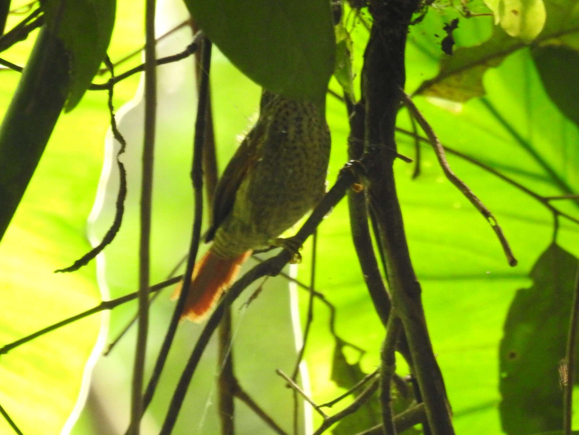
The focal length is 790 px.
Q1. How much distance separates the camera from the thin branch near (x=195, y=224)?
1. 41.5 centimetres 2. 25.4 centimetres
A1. 1. 41.5 centimetres

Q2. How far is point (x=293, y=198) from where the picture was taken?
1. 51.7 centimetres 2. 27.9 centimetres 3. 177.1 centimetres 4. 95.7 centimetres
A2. 1. 51.7 centimetres

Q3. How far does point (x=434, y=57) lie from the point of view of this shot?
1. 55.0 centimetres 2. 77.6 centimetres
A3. 1. 55.0 centimetres

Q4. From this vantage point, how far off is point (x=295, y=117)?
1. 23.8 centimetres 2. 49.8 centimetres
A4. 2. 49.8 centimetres

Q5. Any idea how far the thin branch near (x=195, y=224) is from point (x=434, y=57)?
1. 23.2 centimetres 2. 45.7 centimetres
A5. 1. 23.2 centimetres

